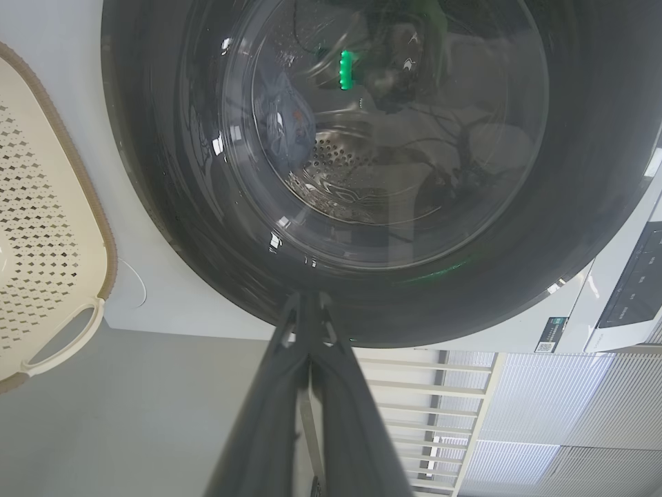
how far away is point (49, 219) from the camera in this shot
Report lengths in inches. Return JSON.
Answer:
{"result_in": 15.0}
Between point (400, 272) and point (147, 475), which is at greater depth? Return JSON.
Answer:
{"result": "point (147, 475)"}
If you measured from the camera, how much farther would point (185, 366) be than point (113, 197)? Report lengths in inches. Return JSON.
Answer:
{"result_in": 15.1}
Tell me how far it is between point (254, 253) and point (49, 219). Report lengths in inches. Return JSON.
Answer:
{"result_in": 10.1}
Report the depth value at point (366, 261). Report lengths in inches. Return JSON.
Answer:
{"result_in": 14.7}
What's the length of the vector from point (400, 272) to point (185, 366)? Report lengths in inches. Return JSON.
Answer:
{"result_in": 24.7}
